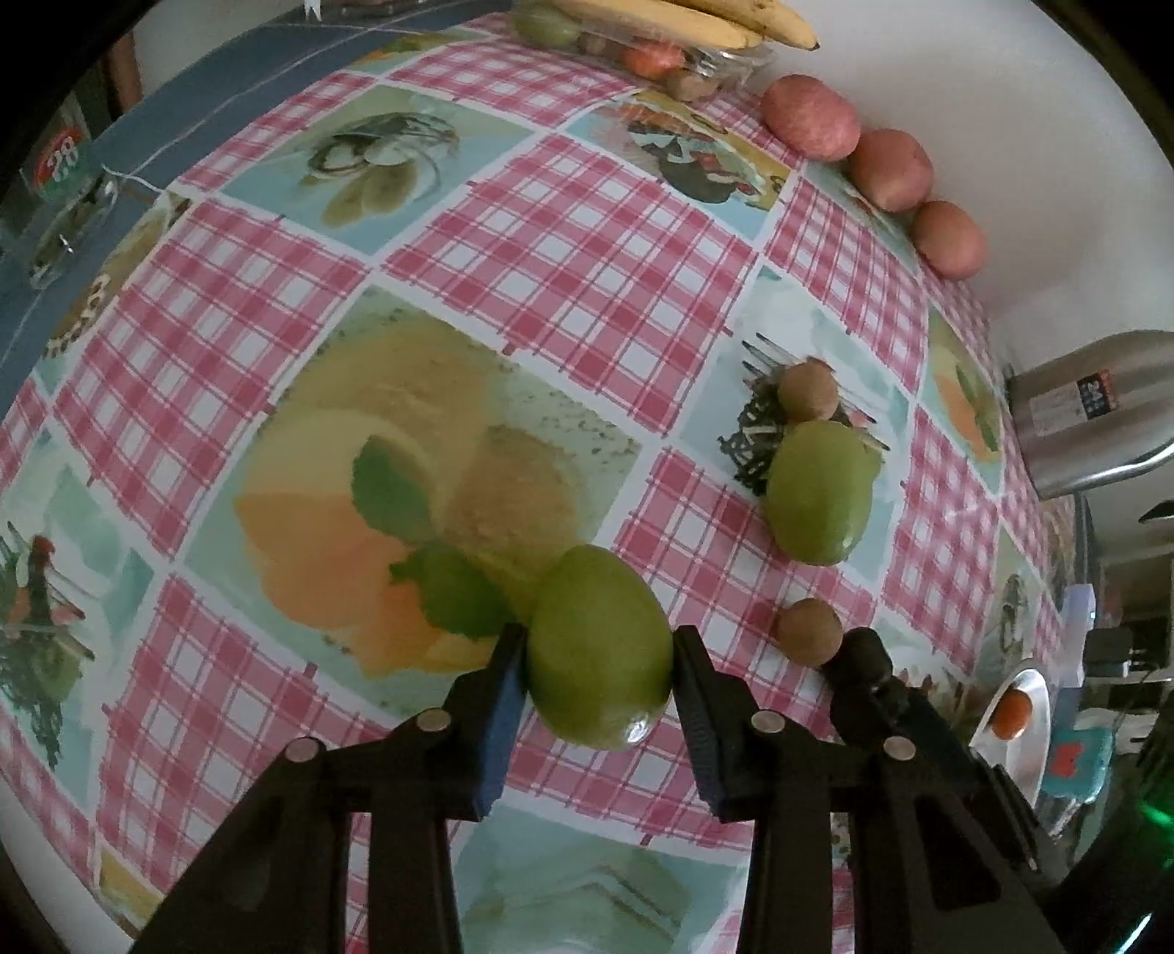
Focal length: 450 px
I'd like to know the width of the green mango at column 601, row 637. In millimeters, please. Format: JSON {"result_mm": 35}
